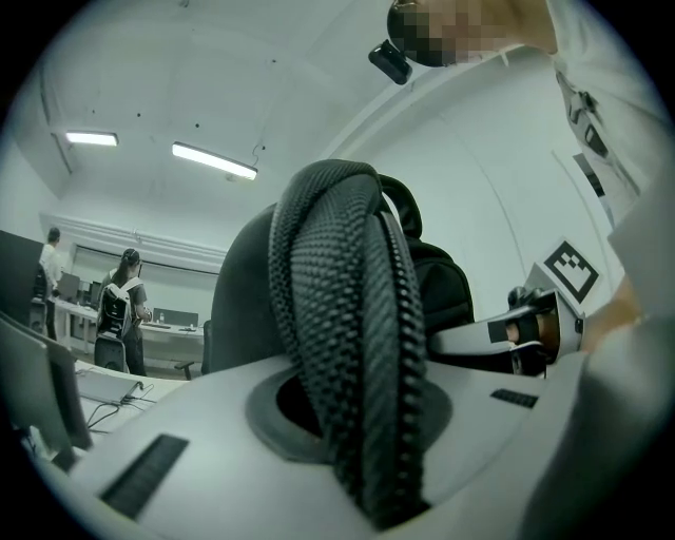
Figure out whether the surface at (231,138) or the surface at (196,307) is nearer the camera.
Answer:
The surface at (231,138).
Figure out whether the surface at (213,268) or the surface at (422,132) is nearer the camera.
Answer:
The surface at (422,132).
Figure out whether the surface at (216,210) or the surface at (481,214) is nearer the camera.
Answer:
The surface at (481,214).
